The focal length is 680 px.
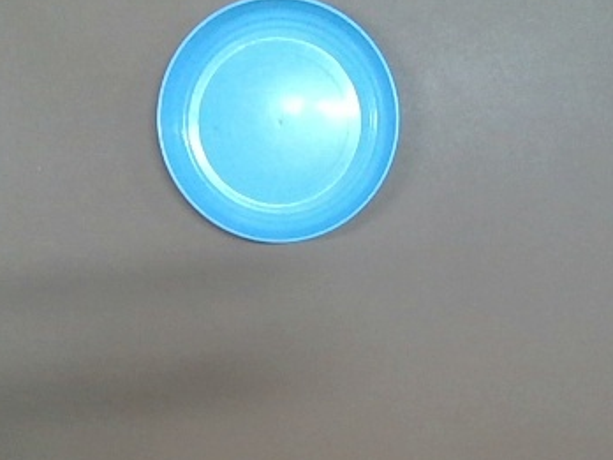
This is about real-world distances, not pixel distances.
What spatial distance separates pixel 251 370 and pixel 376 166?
0.694ft

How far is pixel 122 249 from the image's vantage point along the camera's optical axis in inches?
23.56

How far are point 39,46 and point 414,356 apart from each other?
417 mm

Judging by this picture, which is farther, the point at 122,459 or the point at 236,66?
the point at 122,459

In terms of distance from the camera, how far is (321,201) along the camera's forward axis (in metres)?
0.580

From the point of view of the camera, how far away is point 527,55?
0.579 metres

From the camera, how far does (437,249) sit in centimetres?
59.4

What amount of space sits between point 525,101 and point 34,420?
519 millimetres

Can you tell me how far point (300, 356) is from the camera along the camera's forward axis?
23.80 inches

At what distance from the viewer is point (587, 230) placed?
23.28 inches

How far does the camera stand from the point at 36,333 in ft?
1.988

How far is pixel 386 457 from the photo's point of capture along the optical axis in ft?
2.007

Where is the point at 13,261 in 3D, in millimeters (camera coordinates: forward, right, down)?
(601, -259, 29)

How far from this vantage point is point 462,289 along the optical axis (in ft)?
1.959

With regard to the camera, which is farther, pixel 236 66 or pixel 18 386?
pixel 18 386

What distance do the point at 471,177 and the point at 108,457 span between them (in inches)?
16.28

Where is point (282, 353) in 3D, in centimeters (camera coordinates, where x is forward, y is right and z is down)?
(60.4, -2.1, 11.1)

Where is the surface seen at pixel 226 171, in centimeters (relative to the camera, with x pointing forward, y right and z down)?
(58.2, -6.7, -4.8)

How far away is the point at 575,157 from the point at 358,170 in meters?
0.186

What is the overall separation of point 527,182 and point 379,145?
0.134 metres
